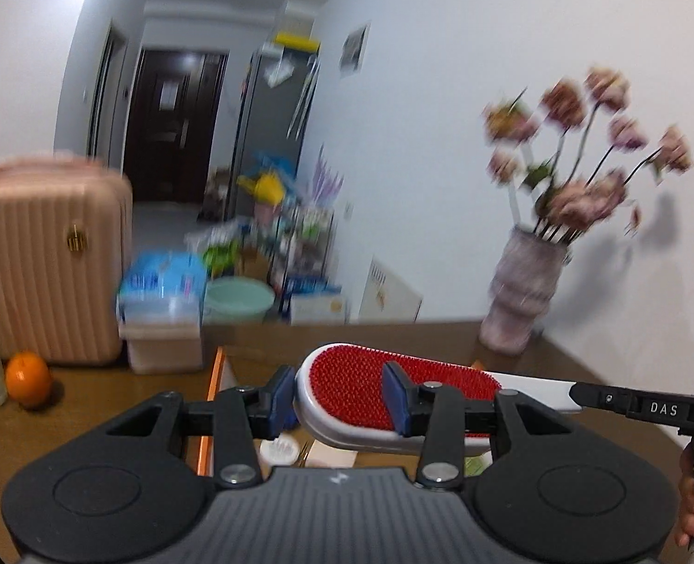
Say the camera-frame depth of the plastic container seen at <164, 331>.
0.356 m.
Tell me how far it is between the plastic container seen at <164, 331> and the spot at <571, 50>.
1.096 m.
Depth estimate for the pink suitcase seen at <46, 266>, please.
0.273 m.
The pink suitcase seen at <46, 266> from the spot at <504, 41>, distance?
1.278 m.
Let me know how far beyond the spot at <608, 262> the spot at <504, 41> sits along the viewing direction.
0.230 m.
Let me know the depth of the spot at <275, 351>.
0.503 m.
